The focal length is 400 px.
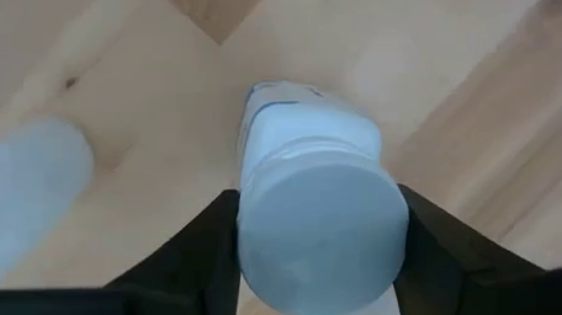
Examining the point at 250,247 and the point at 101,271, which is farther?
the point at 101,271

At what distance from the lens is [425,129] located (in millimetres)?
184

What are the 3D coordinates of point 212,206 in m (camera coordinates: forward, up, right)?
(0.095, -0.011, -0.016)

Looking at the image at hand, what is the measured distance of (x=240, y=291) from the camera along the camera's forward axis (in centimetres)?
19.2

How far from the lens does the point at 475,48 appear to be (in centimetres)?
17.6

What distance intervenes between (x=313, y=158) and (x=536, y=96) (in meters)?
0.154

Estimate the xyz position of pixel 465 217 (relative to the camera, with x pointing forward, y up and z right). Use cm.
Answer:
(20.1, -2.9, 9.0)

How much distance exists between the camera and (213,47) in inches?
6.19

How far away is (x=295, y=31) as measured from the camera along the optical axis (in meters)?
0.161

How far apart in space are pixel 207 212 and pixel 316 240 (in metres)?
0.025

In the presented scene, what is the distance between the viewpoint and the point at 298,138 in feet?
0.329

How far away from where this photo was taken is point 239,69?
162mm

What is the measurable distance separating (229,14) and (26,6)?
75 mm

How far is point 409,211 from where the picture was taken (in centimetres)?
9.0

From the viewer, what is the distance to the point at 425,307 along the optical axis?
0.078m

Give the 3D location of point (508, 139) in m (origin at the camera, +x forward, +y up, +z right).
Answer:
(0.192, 0.009, 0.107)

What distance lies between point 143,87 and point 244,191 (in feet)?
0.286

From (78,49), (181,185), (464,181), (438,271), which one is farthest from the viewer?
(464,181)

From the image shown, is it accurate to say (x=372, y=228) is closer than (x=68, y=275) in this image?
Yes

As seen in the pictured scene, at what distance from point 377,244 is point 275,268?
0.023m

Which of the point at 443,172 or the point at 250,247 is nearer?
the point at 250,247

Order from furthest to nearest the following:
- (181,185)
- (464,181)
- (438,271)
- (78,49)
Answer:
(464,181) → (181,185) → (78,49) → (438,271)

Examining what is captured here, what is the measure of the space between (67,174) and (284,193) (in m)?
0.113
